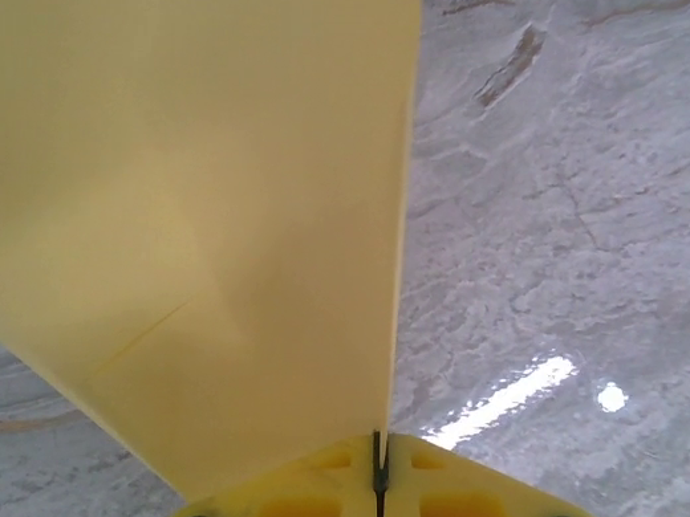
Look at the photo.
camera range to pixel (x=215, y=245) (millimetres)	115
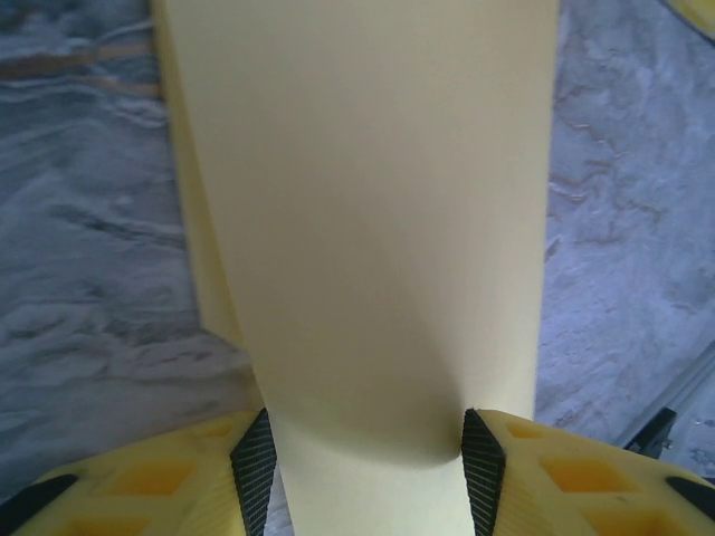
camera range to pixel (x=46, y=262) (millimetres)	62
